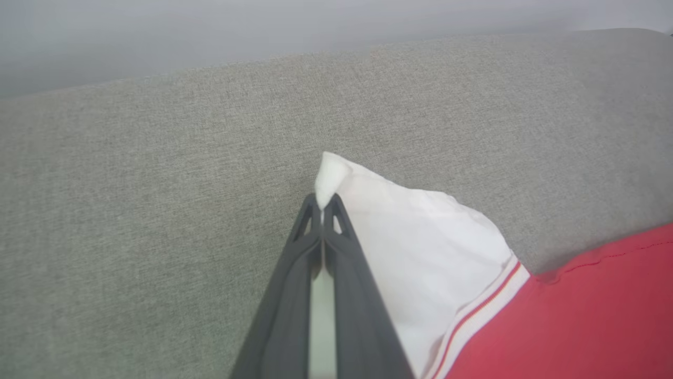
Not the pixel distance, the real one: how far is the point at column 508, row 356 from the point at column 292, row 19?
a) 15.1 cm
b) 39.8 cm
c) 24.5 cm
d) 9.3 cm
-> b)
Can you tell how far the point at column 223, row 117 is from the camera?
a) 47.4 cm
b) 18.6 cm
c) 75.6 cm
d) 29.7 cm
-> b)
What's the depth to the point at column 302, row 76?
a) 12.2 cm
b) 7.0 cm
c) 37.2 cm
d) 21.3 cm
-> d)
If I drew a straight line from the point at column 302, row 76 to the point at column 230, row 340, how long would it be?
a) 10.9 cm
b) 19.2 cm
-> b)
Could you estimate how far the point at column 508, row 356 is from the camera?
a) 25.4 cm
b) 15.7 cm
-> b)
How far away from the viewer does the point at column 230, row 340 sit?
a) 1.4 cm
b) 6.5 cm
c) 3.1 cm
d) 13.9 cm
-> d)
Please tell me the depth of the point at column 237, row 112 as seen from the camera.
a) 40.3 cm
b) 19.0 cm
-> b)
From the camera's viewpoint, is the point at column 203, row 288 closer in than the point at column 292, row 19?
a) No
b) Yes
-> b)
